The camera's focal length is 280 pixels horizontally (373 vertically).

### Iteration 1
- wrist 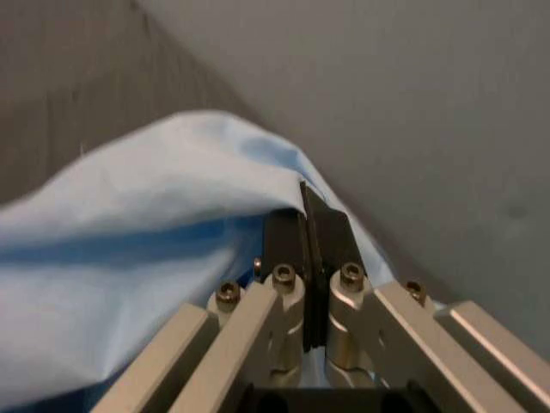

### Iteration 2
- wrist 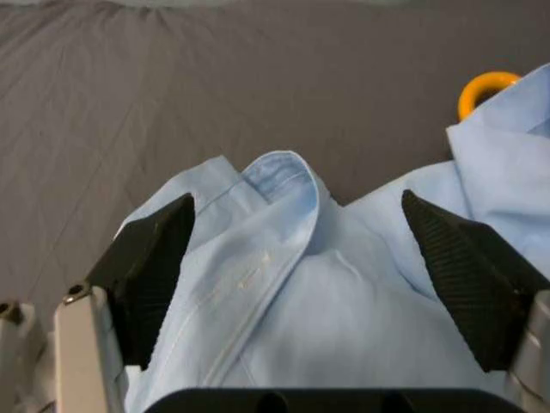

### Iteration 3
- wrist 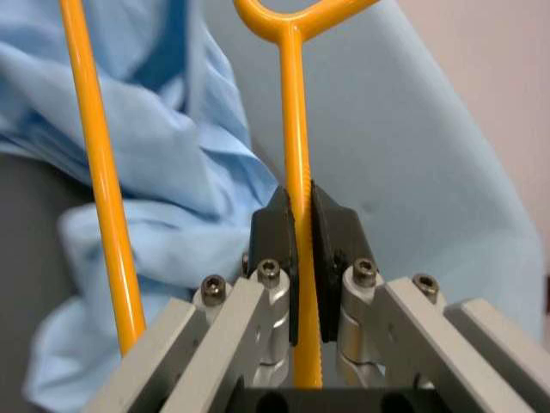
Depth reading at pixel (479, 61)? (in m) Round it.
0.60

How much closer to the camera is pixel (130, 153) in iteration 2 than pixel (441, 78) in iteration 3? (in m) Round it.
0.26

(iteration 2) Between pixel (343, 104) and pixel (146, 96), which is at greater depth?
pixel (146, 96)

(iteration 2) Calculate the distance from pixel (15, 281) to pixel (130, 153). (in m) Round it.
0.15

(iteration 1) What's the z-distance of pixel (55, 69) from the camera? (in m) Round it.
0.32

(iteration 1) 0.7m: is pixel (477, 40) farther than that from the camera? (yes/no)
No.

